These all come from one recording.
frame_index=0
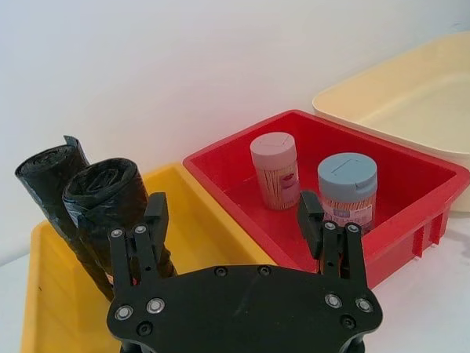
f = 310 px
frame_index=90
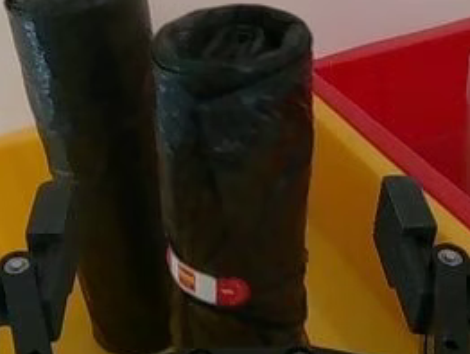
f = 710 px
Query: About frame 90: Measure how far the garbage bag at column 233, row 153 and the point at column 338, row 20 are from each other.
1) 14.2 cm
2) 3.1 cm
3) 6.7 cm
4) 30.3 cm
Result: 4) 30.3 cm
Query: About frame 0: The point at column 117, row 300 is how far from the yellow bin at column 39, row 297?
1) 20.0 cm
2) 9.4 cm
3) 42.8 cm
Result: 1) 20.0 cm
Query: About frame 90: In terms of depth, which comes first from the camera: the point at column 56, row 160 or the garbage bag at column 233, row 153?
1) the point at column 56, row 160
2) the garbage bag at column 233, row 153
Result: 2) the garbage bag at column 233, row 153
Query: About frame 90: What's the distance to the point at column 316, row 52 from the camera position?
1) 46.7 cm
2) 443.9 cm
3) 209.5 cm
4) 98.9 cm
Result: 1) 46.7 cm
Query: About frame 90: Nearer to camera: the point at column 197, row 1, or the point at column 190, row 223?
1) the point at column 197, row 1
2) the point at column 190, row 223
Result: 2) the point at column 190, row 223
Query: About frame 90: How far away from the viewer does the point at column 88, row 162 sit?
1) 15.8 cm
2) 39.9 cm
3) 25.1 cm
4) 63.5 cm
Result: 3) 25.1 cm
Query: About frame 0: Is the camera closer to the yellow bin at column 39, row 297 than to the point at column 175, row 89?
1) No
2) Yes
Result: 2) Yes
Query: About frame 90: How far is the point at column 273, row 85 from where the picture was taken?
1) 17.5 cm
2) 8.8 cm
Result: 1) 17.5 cm
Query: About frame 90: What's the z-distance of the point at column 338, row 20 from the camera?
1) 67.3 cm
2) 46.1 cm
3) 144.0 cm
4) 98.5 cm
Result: 2) 46.1 cm
